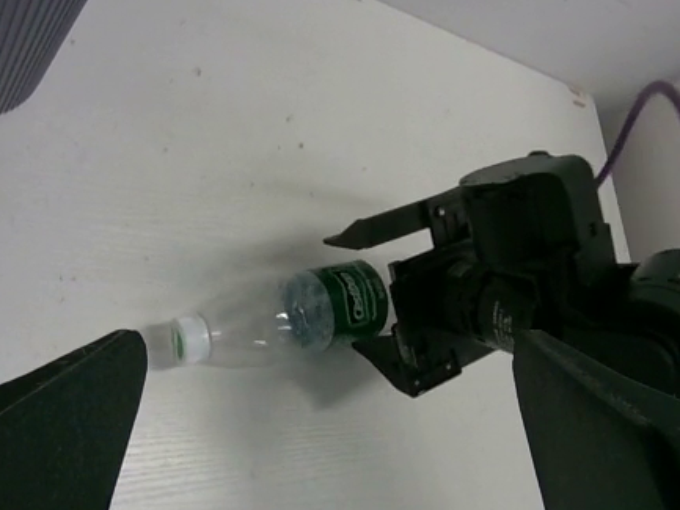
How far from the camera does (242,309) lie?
0.473 m

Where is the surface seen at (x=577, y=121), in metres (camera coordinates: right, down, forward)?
(0.336, -0.189, 0.867)

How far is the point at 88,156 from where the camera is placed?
44.2 centimetres

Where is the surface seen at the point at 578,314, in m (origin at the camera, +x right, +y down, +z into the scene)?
(0.122, 0.031, 0.310)

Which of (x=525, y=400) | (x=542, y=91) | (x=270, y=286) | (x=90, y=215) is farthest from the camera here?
(x=542, y=91)

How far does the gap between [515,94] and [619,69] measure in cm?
18.7

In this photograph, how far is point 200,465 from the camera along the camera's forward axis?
0.417 m

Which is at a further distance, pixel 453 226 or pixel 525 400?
pixel 453 226

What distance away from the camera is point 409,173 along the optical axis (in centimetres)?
63.1

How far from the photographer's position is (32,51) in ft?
1.172

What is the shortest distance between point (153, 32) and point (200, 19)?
50 millimetres

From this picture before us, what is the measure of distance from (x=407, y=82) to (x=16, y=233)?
1.417ft

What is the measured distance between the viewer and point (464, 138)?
2.302 feet

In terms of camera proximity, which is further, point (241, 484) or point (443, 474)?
point (443, 474)

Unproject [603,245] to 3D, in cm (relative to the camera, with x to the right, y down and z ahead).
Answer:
(14.7, -0.5, 33.8)

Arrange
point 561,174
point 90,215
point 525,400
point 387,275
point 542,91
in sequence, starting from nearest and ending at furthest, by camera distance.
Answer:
point 525,400 → point 561,174 → point 90,215 → point 387,275 → point 542,91

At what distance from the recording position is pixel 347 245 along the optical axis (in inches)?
17.99

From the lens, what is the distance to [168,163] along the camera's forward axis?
1.565 feet

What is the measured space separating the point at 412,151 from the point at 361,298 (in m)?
0.243

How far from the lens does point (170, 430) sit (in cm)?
41.3

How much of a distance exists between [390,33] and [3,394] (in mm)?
650

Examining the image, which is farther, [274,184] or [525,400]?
[274,184]

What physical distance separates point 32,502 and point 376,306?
37.3 centimetres
